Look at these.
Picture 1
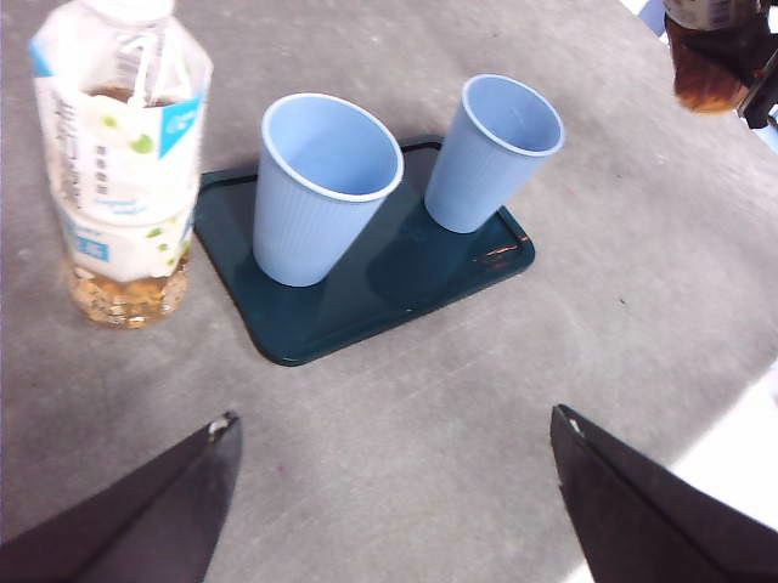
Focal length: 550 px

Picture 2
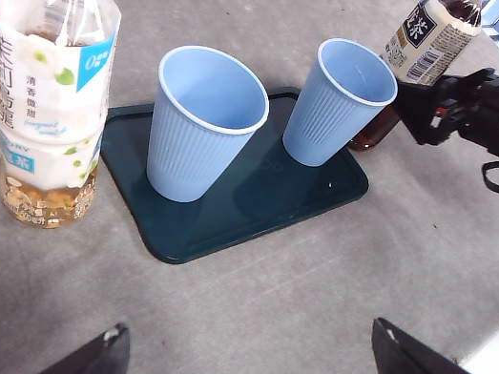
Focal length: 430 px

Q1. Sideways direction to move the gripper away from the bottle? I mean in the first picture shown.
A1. Right.

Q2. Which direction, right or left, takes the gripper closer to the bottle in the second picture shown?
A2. Right.

